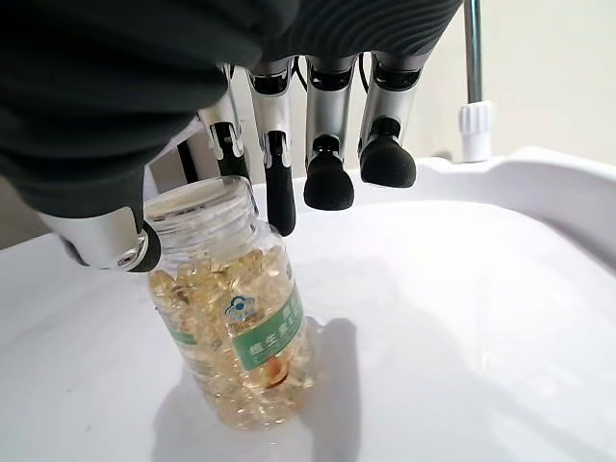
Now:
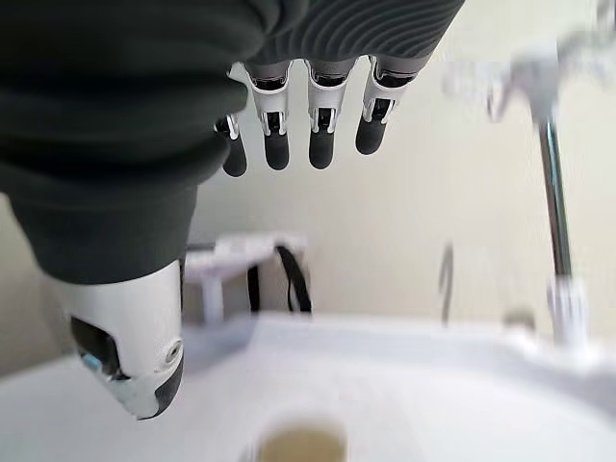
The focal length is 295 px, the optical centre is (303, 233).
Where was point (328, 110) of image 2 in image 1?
moved
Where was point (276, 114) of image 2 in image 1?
moved
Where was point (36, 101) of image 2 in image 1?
on the gripper
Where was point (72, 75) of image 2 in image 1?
on the gripper
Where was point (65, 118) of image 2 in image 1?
on the gripper
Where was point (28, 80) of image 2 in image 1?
on the gripper
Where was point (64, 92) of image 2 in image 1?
on the gripper
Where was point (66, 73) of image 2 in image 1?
on the gripper
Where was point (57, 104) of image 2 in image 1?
on the gripper
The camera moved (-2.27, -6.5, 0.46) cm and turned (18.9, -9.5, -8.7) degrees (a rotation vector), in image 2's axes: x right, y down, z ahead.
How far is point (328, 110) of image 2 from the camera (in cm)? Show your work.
Same point in image 1: it moved, so can't triangulate
Estimated depth ≈ 12.8 cm
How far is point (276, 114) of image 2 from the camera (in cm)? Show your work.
Same point in image 1: it moved, so can't triangulate
Estimated depth ≈ 12.8 cm
